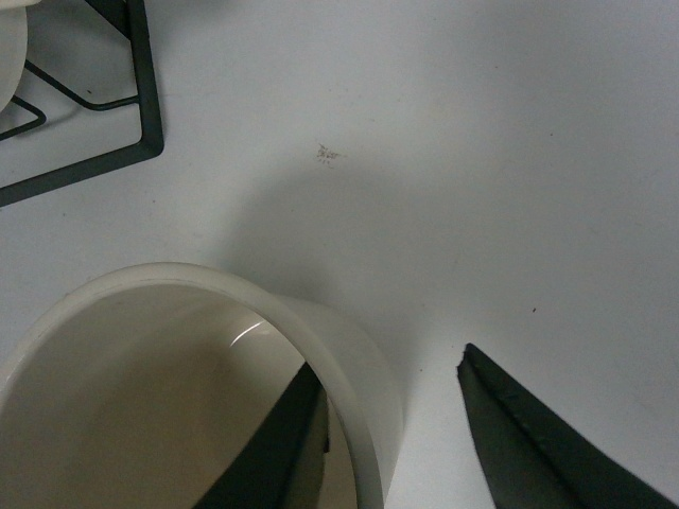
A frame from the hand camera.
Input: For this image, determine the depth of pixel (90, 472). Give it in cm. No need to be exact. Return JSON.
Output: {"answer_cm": 12}
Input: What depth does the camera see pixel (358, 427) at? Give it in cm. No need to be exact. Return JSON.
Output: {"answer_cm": 8}
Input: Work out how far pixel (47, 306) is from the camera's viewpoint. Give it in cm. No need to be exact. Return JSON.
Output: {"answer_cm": 20}
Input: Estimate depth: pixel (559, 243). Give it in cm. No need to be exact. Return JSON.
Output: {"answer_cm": 16}
